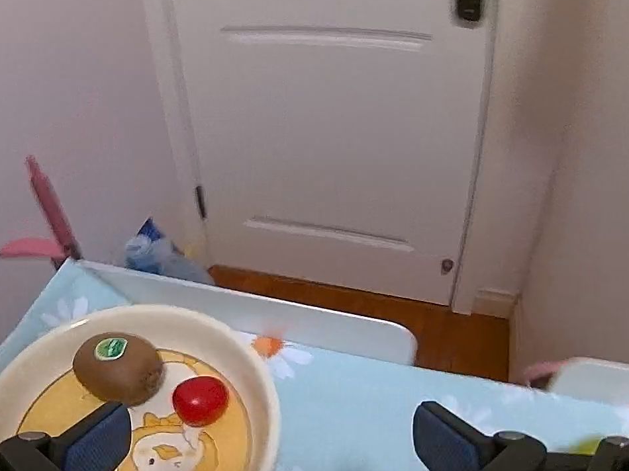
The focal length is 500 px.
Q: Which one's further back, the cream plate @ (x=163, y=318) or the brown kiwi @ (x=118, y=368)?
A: The cream plate.
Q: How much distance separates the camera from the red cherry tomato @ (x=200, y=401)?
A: 29.1 centimetres.
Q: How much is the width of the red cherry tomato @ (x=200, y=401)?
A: 3.6 centimetres.
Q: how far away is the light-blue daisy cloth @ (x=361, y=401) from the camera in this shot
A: 31.3 centimetres.
